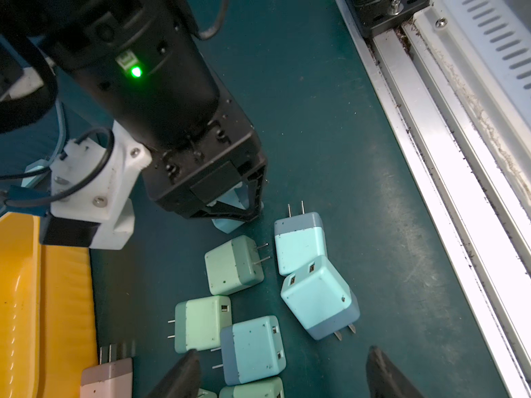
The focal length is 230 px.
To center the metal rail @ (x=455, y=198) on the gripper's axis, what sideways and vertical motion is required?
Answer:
139 mm right, 17 mm up
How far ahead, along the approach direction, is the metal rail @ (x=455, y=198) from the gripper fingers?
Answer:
108 mm
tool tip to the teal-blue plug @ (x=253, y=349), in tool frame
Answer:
23 mm left, 75 mm down, 50 mm forward
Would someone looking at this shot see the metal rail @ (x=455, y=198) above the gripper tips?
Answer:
yes
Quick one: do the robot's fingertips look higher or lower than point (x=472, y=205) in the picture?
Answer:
lower
